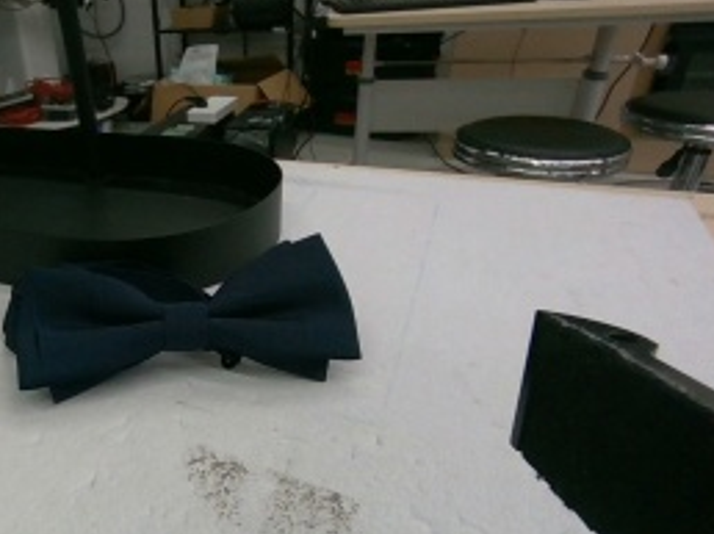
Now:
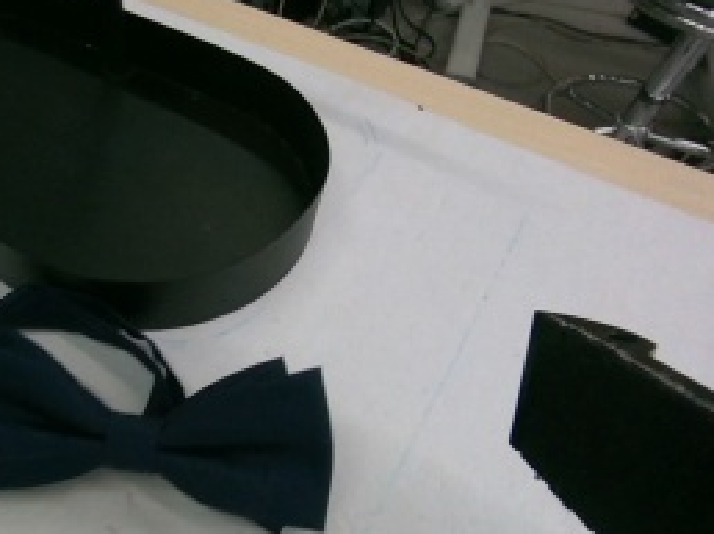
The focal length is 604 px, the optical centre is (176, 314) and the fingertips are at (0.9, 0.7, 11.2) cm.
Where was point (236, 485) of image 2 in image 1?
[280, 331]
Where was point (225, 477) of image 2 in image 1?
[270, 327]
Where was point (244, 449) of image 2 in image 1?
[279, 308]
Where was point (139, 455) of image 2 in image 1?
[196, 324]
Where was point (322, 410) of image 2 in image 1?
[331, 262]
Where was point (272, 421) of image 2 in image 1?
[295, 278]
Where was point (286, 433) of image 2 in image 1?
[310, 286]
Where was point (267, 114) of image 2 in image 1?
[224, 179]
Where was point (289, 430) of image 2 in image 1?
[311, 283]
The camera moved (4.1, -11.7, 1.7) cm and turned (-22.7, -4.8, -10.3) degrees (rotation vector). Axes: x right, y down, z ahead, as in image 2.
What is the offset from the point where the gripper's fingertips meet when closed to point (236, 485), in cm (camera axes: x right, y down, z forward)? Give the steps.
In image 1: (280, 331)
Lens distortion: small
Without the rotation = (280, 331) rotated by (22.7, 4.8, 10.3) degrees = (360, 106)
Shift in y = 106 - 485 = -379 px
Pixels from centre = 106 - 314 = -208 px
Depth = (focal length * move down - pixels from centre * move ahead) / shift = (604 * (-11.7) - (-208) * 1.7) / (-379) = (-7066.8 - (-353.6)) / (-379) = -6713.2 / (-379) = 17.7 cm
Right of the camera = (x - centre x) * depth / focal length = (236 - 176) * 17.7 / 604 = 1.8 cm
Down from the camera = (y - centre y) * depth / focal length = (485 - 314) * 17.7 / 604 = 5.0 cm
Offset = (right, down, depth) - fingertips = (1.8, 5.0, 17.7) - (0.9, 0.7, 11.2) = (0.9, 4.3, 6.5) cm
Would closing now pinch that exact spot? no
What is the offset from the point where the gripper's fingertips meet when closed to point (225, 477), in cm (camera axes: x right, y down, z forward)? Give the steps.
In image 1: (270, 327)
Lens distortion: small
Without the rotation = (270, 327) rotated by (22.7, 4.8, 10.3) degrees = (350, 100)
Shift in y = 100 - 477 = -377 px
Pixels from centre = 100 - 314 = -214 px
Depth = (focal length * move down - pixels from centre * move ahead) / shift = (604 * (-11.7) - (-214) * 1.7) / (-377) = (-7066.8 - (-363.8)) / (-377) = -6703 / (-377) = 17.8 cm
Right of the camera = (x - centre x) * depth / focal length = (225 - 176) * 17.8 / 604 = 1.4 cm
Down from the camera = (y - centre y) * depth / focal length = (477 - 314) * 17.8 / 604 = 4.8 cm
Offset = (right, down, depth) - fingertips = (1.4, 4.8, 17.8) - (0.9, 0.7, 11.2) = (0.5, 4.1, 6.6) cm
Would closing now pinch that exact spot? no
